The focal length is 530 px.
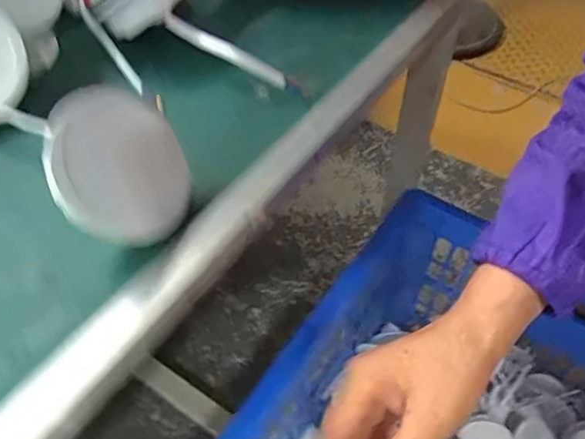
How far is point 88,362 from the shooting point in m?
0.236

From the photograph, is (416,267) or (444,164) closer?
(416,267)

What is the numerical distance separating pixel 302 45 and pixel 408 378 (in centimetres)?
24.6

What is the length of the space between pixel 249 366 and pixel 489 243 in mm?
825

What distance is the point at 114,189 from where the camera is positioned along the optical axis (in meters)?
0.255

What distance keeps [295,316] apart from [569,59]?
4.038 feet

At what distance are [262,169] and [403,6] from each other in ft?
0.678

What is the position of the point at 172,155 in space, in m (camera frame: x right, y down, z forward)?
(-0.064, -0.034, 0.284)

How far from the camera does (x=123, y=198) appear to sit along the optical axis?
0.258 m

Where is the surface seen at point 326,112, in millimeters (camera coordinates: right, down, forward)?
(22, -69, 342)

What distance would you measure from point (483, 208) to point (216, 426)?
82.2 centimetres

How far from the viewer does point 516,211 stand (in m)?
0.324

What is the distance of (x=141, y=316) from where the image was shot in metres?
0.250

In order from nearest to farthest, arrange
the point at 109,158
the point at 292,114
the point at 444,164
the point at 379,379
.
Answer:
the point at 109,158 < the point at 379,379 < the point at 292,114 < the point at 444,164

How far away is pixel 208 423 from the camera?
850mm

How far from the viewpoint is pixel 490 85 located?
1.636 meters

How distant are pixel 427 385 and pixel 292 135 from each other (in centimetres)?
16.6

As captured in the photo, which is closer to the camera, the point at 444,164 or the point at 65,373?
the point at 65,373

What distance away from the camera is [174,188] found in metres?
0.276

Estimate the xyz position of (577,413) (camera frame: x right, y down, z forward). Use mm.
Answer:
(405, 276, 748)

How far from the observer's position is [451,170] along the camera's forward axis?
1.354 meters

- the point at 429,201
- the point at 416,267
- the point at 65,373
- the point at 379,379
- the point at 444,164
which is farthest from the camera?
the point at 444,164
